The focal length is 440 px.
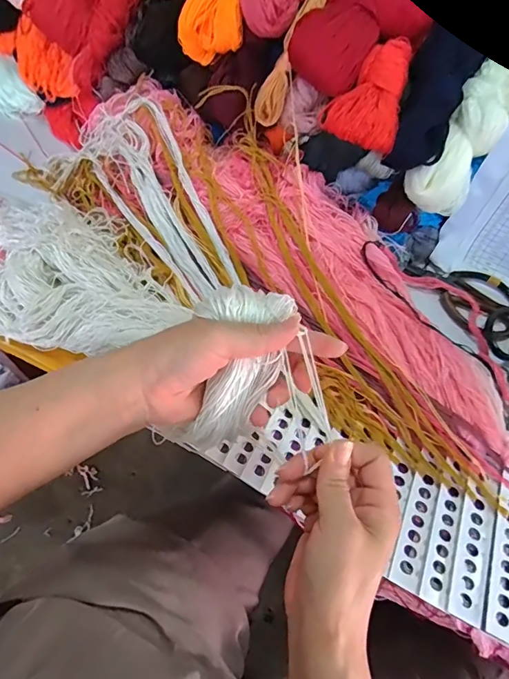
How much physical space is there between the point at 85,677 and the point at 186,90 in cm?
63.2

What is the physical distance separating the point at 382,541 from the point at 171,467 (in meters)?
0.85

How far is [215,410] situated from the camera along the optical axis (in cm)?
29.8

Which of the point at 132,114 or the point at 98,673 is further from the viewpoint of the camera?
the point at 132,114

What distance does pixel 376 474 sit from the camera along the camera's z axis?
0.29 m

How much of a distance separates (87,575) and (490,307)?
1.855 ft

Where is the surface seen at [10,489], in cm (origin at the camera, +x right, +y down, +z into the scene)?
(-16.2, 10.0, 29.1)

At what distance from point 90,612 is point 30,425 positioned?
25.4 centimetres

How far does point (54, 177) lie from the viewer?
2.054 ft

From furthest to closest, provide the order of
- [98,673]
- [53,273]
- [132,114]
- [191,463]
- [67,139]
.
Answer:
1. [191,463]
2. [67,139]
3. [132,114]
4. [53,273]
5. [98,673]

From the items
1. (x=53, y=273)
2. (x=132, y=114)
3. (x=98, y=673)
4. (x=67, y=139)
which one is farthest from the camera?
(x=67, y=139)

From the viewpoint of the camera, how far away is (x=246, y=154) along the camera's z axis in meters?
0.56

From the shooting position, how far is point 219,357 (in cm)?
28.4

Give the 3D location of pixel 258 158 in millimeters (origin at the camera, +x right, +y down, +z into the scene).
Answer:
(6, -230, 556)

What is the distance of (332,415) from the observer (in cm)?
44.0

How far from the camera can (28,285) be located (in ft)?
1.59

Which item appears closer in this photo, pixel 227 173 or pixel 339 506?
pixel 339 506

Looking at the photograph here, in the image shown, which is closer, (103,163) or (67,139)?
(103,163)

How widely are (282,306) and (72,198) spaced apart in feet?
1.34

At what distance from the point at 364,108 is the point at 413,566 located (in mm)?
455

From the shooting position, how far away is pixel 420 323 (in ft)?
1.61

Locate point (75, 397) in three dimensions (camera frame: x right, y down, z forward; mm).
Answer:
(-114, 37, 279)

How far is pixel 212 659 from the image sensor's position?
1.408 feet
